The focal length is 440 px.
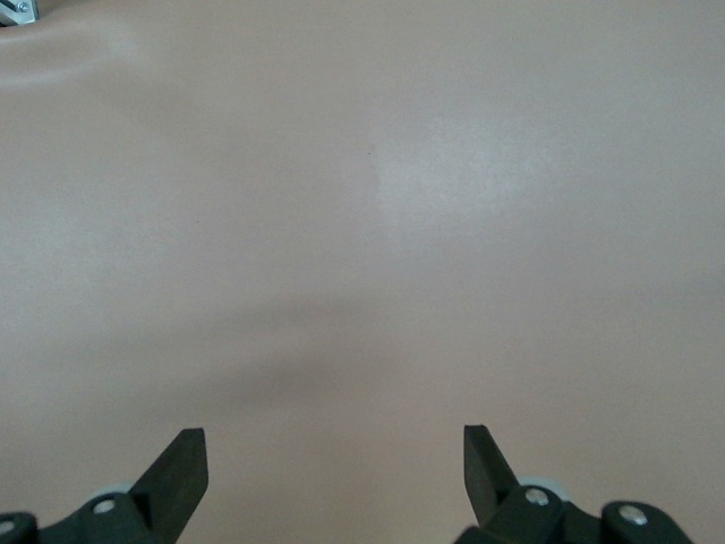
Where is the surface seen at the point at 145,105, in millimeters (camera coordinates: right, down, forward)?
(-290, -222, 574)

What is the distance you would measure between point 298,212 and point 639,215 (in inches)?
17.82

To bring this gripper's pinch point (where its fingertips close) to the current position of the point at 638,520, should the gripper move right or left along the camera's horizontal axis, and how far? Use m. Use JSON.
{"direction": "right", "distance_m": 0.070}

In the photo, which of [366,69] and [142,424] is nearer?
[366,69]

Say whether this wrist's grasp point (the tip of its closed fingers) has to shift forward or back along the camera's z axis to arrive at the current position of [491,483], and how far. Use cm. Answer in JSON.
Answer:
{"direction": "back", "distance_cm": 4.7}

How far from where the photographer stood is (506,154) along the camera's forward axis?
0.57 metres

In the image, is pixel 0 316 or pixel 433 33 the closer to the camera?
pixel 433 33

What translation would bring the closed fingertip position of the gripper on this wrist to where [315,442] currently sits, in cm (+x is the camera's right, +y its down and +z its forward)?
(-5.9, 17.7, 44.9)

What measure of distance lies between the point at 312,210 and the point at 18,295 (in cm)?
42.4

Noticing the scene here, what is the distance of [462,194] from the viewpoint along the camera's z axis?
57.8 centimetres

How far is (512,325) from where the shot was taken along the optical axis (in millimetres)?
593

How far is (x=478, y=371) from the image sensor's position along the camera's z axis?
23.62 inches

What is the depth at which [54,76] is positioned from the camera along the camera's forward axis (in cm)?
57.3

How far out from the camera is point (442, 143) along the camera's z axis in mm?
572

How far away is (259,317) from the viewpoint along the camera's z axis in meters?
0.60

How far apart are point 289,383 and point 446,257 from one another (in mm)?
276

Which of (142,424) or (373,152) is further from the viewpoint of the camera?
(142,424)

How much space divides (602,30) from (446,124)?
0.23 meters

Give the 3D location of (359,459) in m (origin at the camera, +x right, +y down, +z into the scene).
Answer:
(-0.008, 0.261, 0.614)

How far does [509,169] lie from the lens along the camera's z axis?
574 millimetres

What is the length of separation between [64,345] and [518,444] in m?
0.65

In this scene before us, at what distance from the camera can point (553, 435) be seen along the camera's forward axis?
60.7cm

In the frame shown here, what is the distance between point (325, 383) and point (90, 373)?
332 mm

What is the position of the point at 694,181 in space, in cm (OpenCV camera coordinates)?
(43.4, -12.1, 57.1)

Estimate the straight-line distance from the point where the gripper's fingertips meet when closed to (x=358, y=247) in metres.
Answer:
0.43
